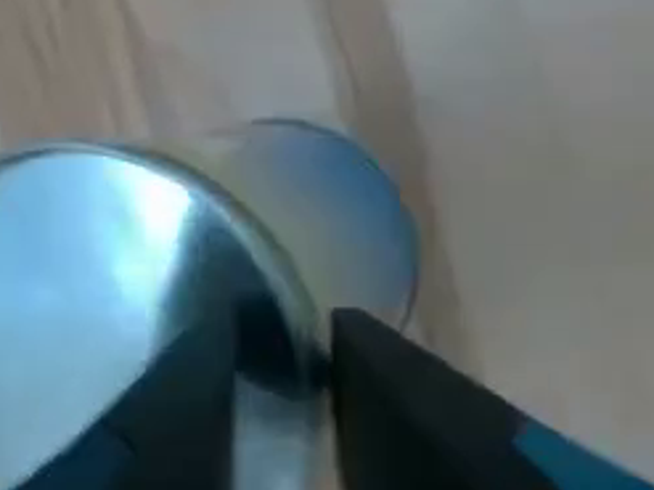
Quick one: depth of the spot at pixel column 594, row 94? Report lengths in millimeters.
about 173mm
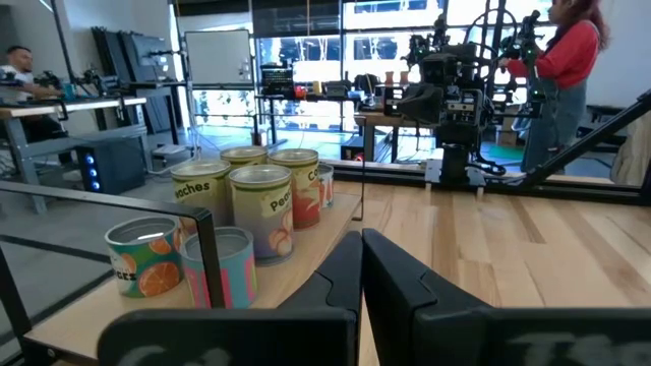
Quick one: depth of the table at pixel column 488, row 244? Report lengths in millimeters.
about 488mm
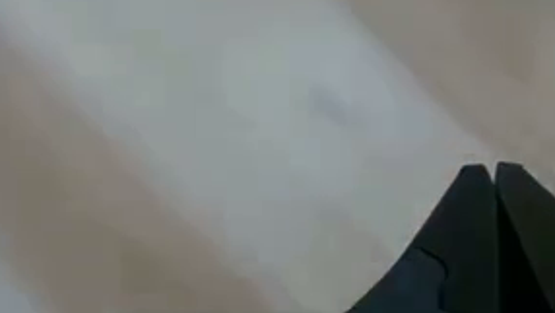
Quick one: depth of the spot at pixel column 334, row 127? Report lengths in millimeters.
about 194mm
